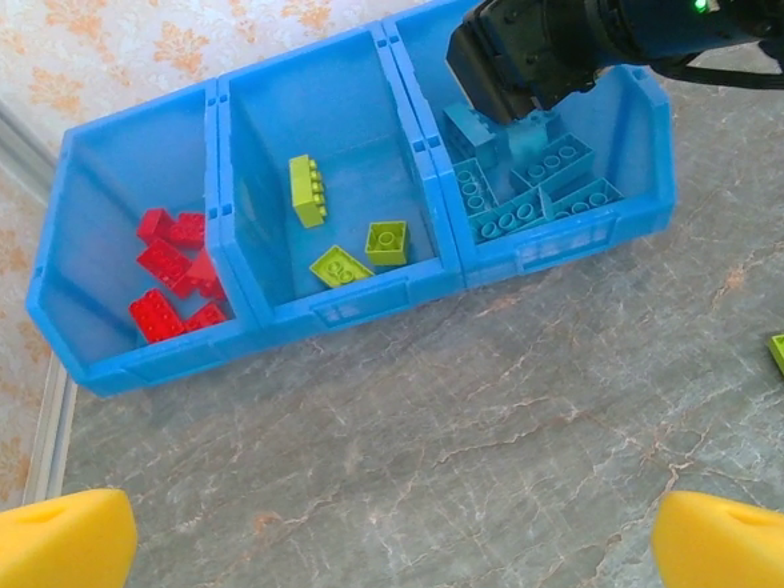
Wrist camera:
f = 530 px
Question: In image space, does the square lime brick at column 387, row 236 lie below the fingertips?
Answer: no

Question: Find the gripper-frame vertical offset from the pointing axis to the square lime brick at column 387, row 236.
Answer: down: 0.056 m

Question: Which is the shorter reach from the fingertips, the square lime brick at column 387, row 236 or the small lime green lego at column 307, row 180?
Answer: square lime brick

